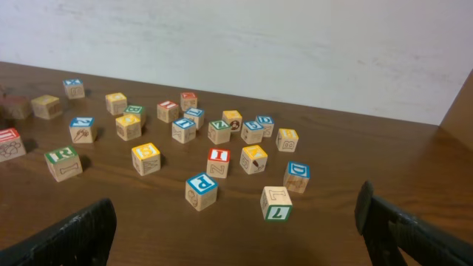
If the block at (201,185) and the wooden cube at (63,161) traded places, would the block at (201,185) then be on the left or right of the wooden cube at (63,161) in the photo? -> left
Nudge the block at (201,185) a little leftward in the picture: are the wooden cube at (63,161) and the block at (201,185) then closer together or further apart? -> closer together
